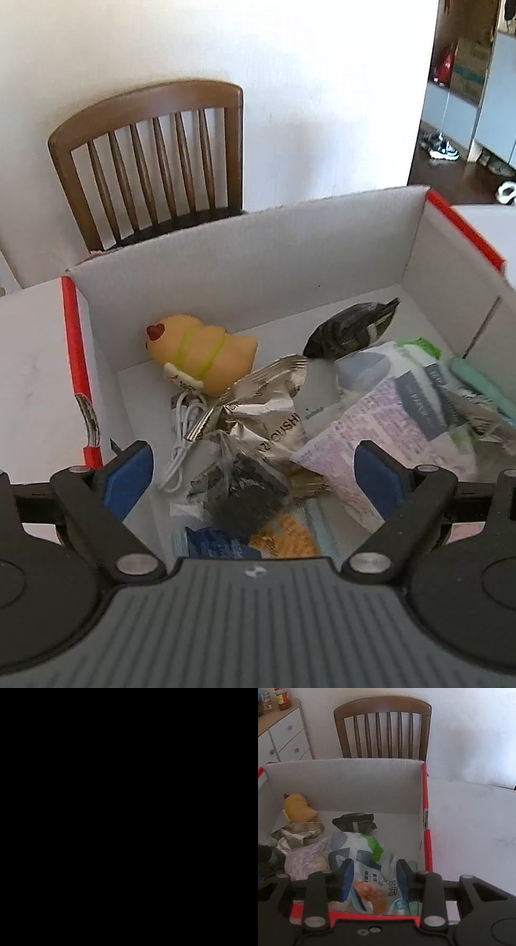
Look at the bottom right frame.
the white marble table seen at 502,837 depth from viewpoint: 12.2in
range to the yellow duck toy seen at 297,808: 11.9in
the wooden chair seen at 383,706 observed depth: 32.6in
the dark snack bag seen at 354,822 depth: 10.8in
point 507,792 z distance from camera: 15.2in
nearer of the white sideboard seen at 277,739 and point 513,783: the white sideboard seen at 277,739
the dark snack bag seen at 354,822 ↔ the yellow duck toy seen at 297,808 distance: 4.1in
point 268,798 depth estimate: 12.7in
